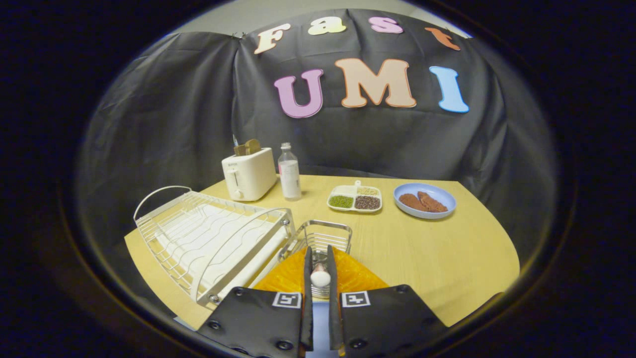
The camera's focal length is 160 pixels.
- the spot at pixel column 422, row 112 depth value: 561 millimetres
- far object the spot at pixel column 377, row 210 vs the spot at pixel column 416, row 122: The spot at pixel column 416, row 122
- the spot at pixel column 268, row 290 vs the spot at pixel column 415, row 105 nearer camera: The spot at pixel column 268, row 290
- the spot at pixel column 223, row 79 z-depth: 725 millimetres
- the spot at pixel column 378, row 275 z-depth: 219 millimetres
- direct distance the spot at pixel column 416, row 122–the spot at pixel column 223, row 79: 1223 millimetres
